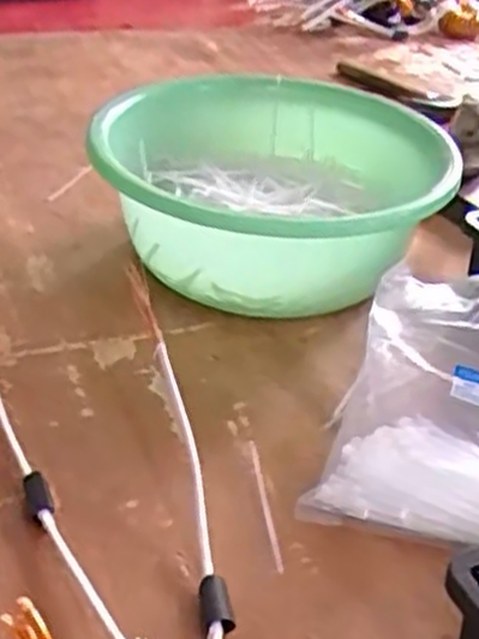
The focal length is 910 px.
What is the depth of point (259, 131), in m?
0.761
